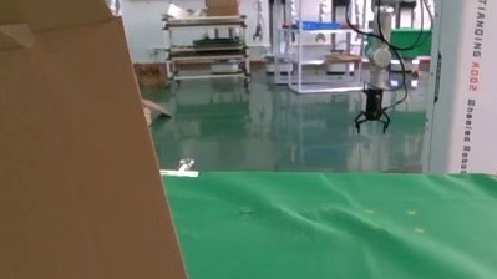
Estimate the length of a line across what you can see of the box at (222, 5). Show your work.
Actual span ≈ 37.7 cm
Edges: (206, 5), (238, 5)
Apparent span = 238 - 206 = 32 px
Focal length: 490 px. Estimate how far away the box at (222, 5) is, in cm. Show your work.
Distance = focal length * actual span / apparent span = 490 * 37.7 / 32 = 577.3 cm
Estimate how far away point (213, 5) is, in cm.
565.2
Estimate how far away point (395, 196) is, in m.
0.769
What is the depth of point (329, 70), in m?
5.774
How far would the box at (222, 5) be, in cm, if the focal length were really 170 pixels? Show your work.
Distance = focal length * actual span / apparent span = 170 * 37.7 / 32 = 200.3 cm
